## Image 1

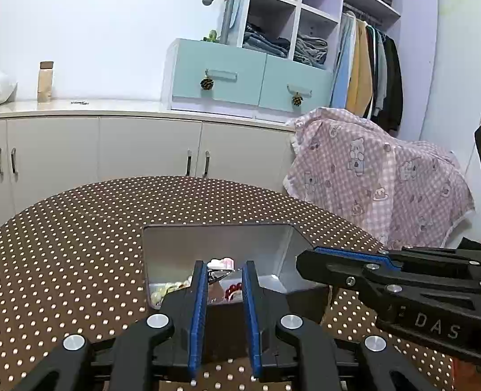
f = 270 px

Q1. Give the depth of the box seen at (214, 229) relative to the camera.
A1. The depth is 23.4 cm.

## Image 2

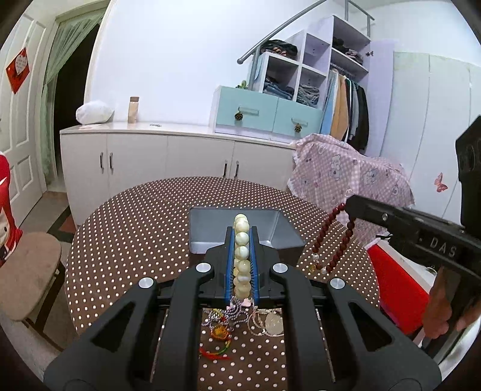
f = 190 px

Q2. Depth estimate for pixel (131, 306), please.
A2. It's roughly 5.0 cm from the lens.

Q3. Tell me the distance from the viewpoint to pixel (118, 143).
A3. That's 84.3 cm.

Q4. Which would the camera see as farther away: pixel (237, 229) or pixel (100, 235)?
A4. Pixel (100, 235) is further away.

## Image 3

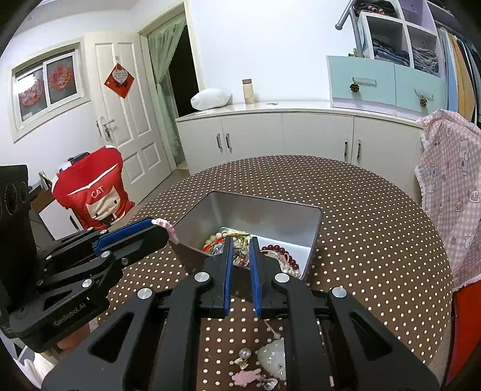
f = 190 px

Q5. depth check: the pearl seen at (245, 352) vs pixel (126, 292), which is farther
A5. Pixel (126, 292) is farther.

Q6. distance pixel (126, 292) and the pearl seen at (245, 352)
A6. 16.9 cm

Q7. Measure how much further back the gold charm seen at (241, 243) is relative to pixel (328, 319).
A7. 17.1 cm behind.

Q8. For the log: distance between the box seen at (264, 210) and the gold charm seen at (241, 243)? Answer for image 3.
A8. I get 5.2 cm.

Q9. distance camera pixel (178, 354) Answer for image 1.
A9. Depth: 6.6 cm.

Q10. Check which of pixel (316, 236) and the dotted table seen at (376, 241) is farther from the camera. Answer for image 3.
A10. That's the dotted table seen at (376, 241).

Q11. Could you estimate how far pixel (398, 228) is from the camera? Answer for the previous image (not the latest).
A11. Close to 8.8 cm.

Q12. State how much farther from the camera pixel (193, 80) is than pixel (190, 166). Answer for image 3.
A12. 48.1 cm more distance.

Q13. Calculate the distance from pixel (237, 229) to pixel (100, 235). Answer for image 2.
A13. approx 25.9 cm

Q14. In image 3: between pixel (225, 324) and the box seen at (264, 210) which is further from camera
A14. The box seen at (264, 210) lies farther out.

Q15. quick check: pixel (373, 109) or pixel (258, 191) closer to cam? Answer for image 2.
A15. Pixel (258, 191) is closest.

